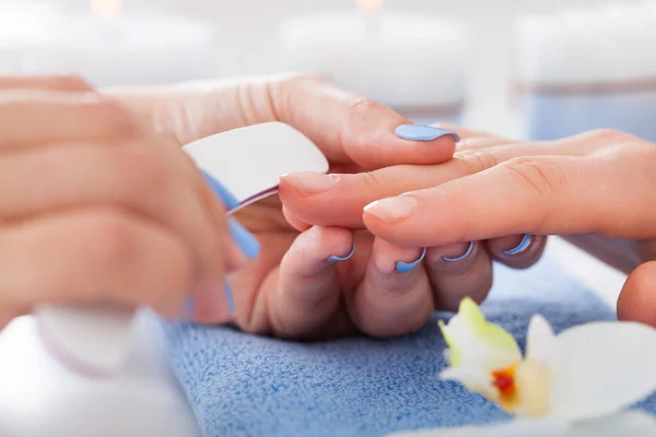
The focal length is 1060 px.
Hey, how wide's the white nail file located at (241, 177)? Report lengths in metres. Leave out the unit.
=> 0.024
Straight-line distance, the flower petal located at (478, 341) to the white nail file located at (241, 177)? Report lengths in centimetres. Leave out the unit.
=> 9.3
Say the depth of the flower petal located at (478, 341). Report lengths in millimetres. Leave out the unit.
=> 295
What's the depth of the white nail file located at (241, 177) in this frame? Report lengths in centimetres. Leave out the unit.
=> 33.5
